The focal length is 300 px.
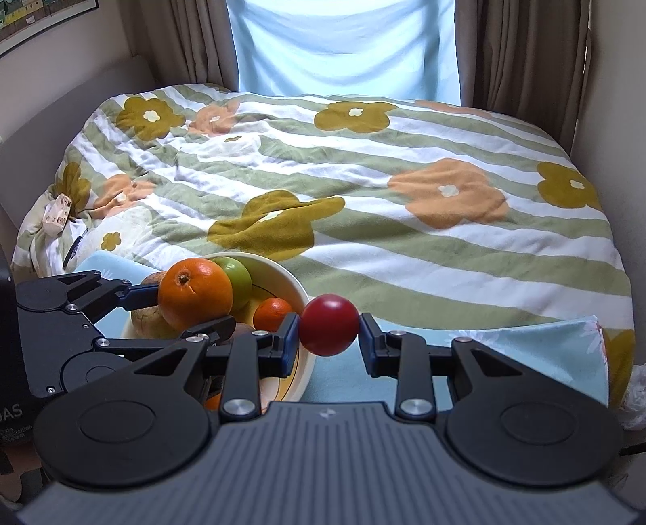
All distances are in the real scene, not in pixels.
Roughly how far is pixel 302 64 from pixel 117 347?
1.524 m

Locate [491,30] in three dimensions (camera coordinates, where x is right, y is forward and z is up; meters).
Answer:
(0.646, 0.807, 0.852)

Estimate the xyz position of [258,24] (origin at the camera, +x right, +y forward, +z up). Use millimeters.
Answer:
(-341, 1180, 1129)

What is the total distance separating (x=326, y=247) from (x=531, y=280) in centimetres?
40.0

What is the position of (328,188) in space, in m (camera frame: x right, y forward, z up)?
(0.007, 0.720, 0.144)

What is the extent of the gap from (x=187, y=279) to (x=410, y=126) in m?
0.865

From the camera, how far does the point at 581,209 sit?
0.537 metres

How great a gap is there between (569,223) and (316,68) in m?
1.286

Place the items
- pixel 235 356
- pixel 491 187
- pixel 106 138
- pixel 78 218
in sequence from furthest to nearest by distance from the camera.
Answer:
pixel 106 138, pixel 78 218, pixel 491 187, pixel 235 356

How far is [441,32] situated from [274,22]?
79.5 cm

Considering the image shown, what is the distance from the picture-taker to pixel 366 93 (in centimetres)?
131.0

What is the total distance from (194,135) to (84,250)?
0.620m

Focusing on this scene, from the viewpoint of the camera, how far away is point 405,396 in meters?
0.062

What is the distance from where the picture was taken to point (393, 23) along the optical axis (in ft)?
3.404

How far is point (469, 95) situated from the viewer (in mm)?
1078

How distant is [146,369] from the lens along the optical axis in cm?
6.9

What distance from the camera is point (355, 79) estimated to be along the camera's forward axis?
1281mm

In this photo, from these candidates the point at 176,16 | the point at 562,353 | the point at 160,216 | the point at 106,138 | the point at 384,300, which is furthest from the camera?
the point at 176,16

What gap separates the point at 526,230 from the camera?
21.22 inches

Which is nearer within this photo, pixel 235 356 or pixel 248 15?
pixel 235 356

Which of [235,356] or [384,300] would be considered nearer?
[235,356]

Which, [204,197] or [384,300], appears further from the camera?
[204,197]

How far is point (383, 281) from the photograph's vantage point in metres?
0.520
